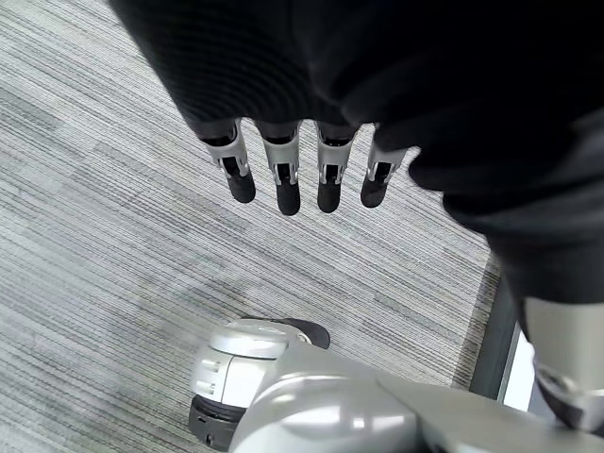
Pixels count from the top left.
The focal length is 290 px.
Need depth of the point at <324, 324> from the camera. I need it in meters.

0.523 m.

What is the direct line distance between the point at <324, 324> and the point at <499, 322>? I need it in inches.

12.3 in.

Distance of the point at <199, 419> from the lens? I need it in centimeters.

22.0 cm.

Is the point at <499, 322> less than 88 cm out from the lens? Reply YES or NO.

YES.

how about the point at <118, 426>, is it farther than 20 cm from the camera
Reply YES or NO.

YES.

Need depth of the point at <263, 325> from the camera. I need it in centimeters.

25.9 cm.

